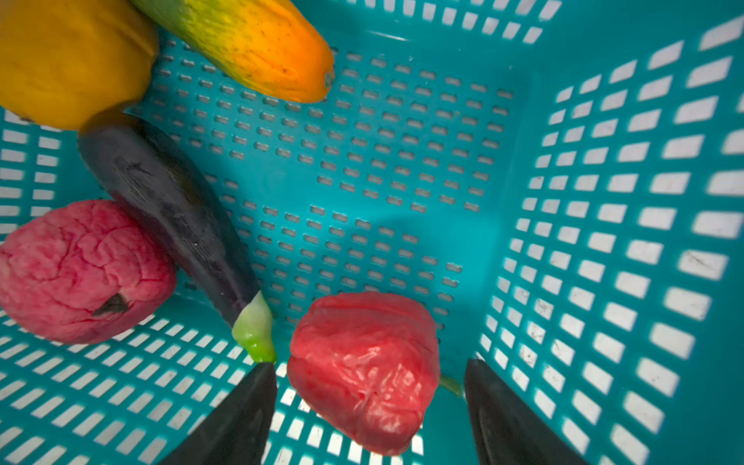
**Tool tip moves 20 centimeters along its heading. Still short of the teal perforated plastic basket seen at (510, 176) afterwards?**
No

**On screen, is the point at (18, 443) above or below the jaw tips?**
Below

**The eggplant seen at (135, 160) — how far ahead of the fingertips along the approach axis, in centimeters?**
7.2

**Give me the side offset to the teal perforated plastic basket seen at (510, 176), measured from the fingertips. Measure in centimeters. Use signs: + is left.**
-8.5

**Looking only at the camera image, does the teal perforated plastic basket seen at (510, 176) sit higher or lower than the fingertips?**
Higher

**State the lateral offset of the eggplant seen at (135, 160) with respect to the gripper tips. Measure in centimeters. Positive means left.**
11.6

